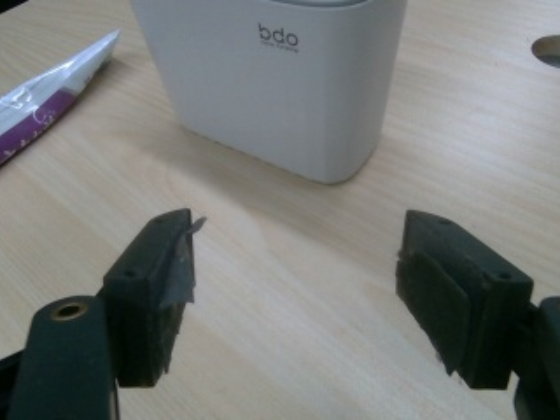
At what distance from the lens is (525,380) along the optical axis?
0.225 ft

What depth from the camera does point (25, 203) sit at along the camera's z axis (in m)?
0.25

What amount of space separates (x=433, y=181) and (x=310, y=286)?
0.10 metres

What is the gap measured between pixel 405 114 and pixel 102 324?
0.26 metres

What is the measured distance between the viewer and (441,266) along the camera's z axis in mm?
83

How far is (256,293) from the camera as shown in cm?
20.2

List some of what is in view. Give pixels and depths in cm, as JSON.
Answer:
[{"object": "holder", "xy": [277, 86], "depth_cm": 19.5}, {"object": "tube", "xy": [9, 123], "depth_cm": 26.6}]

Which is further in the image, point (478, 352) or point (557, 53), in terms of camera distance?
point (557, 53)

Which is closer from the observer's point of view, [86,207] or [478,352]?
[478,352]

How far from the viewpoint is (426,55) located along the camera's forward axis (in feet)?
1.04

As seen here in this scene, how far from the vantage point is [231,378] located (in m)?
0.18

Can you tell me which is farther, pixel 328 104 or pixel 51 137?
pixel 51 137

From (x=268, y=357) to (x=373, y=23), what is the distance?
156mm

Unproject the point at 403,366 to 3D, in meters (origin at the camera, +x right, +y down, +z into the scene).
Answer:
(0.056, 0.072, 0.176)

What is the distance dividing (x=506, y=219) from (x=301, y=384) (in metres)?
0.14

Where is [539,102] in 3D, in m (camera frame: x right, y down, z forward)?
(0.181, -0.075, 0.273)

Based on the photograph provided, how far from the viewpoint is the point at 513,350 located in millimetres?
72

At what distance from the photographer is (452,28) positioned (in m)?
0.34
